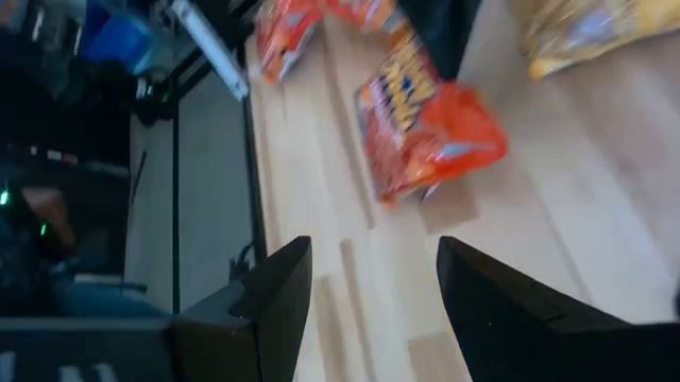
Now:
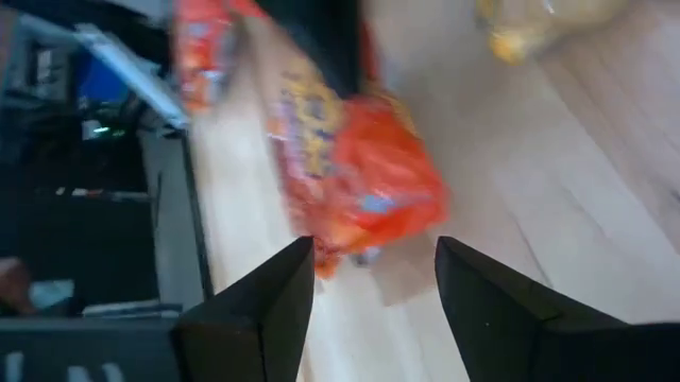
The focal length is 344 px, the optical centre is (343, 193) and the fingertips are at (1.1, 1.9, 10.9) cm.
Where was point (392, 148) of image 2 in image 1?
[469, 115]
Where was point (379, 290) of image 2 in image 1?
[425, 221]
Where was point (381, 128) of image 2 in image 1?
[463, 104]
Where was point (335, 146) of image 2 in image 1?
[425, 113]
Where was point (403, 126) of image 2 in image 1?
[480, 104]
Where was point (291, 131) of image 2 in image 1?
[380, 100]
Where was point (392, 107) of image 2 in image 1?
[472, 94]
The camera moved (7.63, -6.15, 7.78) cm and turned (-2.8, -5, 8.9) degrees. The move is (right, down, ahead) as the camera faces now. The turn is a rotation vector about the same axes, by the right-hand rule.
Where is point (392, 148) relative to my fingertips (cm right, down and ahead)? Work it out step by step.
Same point in image 1: (469, 115)
Lens distortion: small
Corrected for the turn = (469, 115) rotated by (2.8, 5, -8.9) degrees = (490, 72)
Disparity in x = 490 - 392 = 98 px
Pixels from centre = 490 - 343 = 147 px
Depth = (focal length · move right - pixels from centre · move ahead) / disparity = (344 · 7.63 - 147 · 7.78) / 98 = (2624.72 - 1143.66) / 98 = 1481.06 / 98 = 15.1 cm
Right of the camera = (x - centre x) · depth / focal length = (392 - 343) · 15.1 / 344 = 2.2 cm
Down from the camera = (y - centre y) · depth / focal length = (148 - 193) · 15.1 / 344 = -2.0 cm
From the fingertips = (right, down, depth) - fingertips = (2.2, -2.0, 15.1) - (1.1, 1.9, 10.9) = (1.1, -3.9, 4.2) cm
Between the fingers? no
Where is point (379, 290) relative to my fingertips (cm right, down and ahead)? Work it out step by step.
Same point in image 1: (425, 221)
Lens distortion: small
Corrected for the turn = (425, 221) rotated by (2.8, 5, -8.9) degrees = (459, 189)
Disparity in y = 189 - 290 = -101 px
Pixels from centre = 189 - 193 = -4 px
Depth = (focal length · move down - pixels from centre · move ahead) / disparity = (344 · (-6.15) - (-4) · 7.78) / (-101) = (-2115.6 - (-31.12)) / (-101) = -2084.48 / (-101) = 20.6 cm
Right of the camera = (x - centre x) · depth / focal length = (379 - 343) · 20.6 / 344 = 2.2 cm
Down from the camera = (y - centre y) · depth / focal length = (290 - 193) · 20.6 / 344 = 5.8 cm
From the fingertips = (right, down, depth) - fingertips = (2.2, 5.8, 20.6) - (1.1, 1.9, 10.9) = (1.1, 3.9, 9.7) cm
Between the fingers? no
